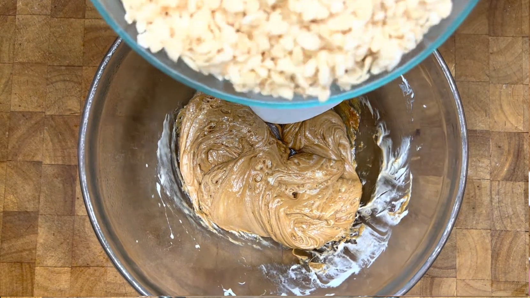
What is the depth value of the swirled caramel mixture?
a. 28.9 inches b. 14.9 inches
b. 14.9 inches

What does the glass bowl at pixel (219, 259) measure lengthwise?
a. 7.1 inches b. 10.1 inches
b. 10.1 inches

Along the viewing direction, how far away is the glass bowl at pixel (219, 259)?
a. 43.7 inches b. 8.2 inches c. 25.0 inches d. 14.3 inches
d. 14.3 inches

